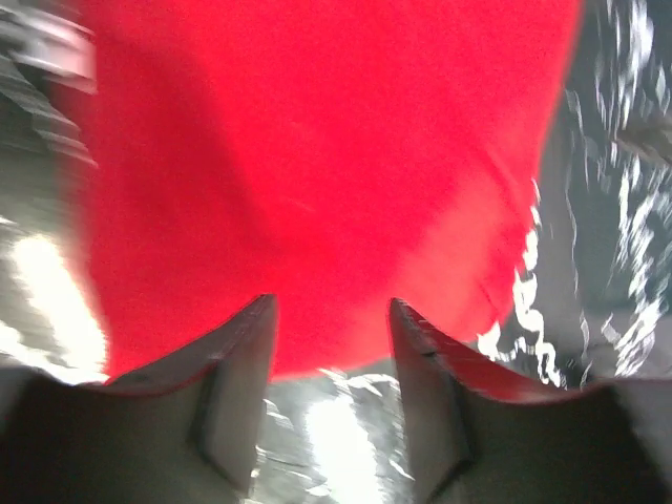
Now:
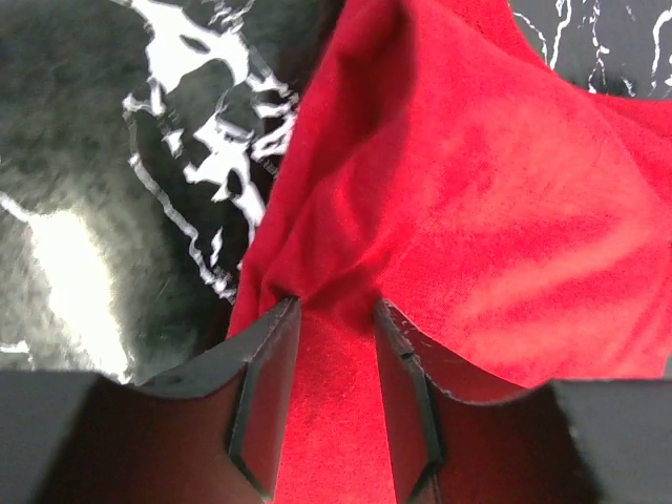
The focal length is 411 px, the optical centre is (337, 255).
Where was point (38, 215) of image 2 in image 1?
out of view
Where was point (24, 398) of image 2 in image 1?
on the gripper
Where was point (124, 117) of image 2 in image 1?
out of view
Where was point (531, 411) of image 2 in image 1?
on the gripper
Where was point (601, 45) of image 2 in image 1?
out of view
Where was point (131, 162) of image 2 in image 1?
out of view
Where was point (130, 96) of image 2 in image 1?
out of view
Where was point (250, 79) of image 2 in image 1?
out of view
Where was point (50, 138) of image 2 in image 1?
out of view
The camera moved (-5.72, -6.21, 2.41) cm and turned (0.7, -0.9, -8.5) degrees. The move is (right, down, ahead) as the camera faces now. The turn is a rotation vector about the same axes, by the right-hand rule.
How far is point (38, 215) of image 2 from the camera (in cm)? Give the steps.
In image 1: out of view, so can't triangulate
Estimated depth ~ 11.9 cm
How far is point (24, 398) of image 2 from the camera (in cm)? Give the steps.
In image 1: it moves with the camera, so can't triangulate
Estimated depth ~ 3.2 cm
